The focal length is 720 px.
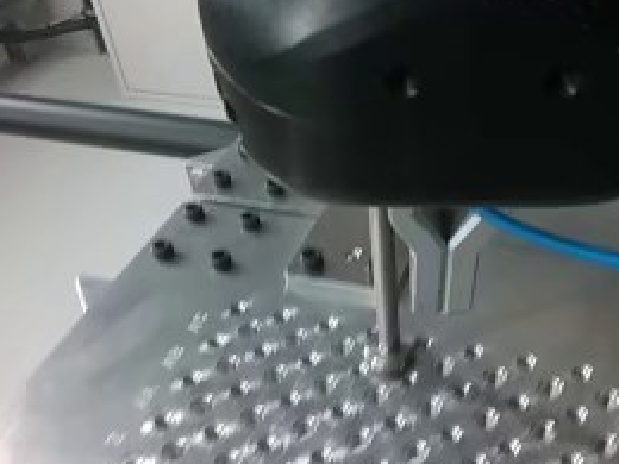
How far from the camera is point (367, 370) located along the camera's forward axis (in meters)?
0.271

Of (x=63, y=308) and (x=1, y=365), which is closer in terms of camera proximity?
(x=1, y=365)

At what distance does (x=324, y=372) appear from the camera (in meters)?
0.272

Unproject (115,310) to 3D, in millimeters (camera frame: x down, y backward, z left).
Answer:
(33, -314, 81)

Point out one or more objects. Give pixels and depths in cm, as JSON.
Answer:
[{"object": "post", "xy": [384, 293], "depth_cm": 25.0}]

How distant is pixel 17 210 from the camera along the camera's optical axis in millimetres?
1635

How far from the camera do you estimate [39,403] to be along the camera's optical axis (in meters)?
0.277

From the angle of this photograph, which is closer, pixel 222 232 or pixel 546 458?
pixel 546 458

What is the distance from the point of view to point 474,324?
0.929 ft

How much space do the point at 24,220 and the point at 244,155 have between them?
1.329 meters

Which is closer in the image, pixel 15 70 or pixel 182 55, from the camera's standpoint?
pixel 182 55

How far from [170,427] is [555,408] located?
136 mm

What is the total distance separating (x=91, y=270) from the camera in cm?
145.4

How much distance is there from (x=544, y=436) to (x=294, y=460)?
8.5cm

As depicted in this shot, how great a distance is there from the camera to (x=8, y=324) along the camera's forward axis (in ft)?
4.478

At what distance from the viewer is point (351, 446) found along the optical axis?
0.245 m

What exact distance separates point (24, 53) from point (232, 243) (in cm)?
206.2

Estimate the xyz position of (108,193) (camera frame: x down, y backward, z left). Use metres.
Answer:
(-0.082, -1.641, 0.435)
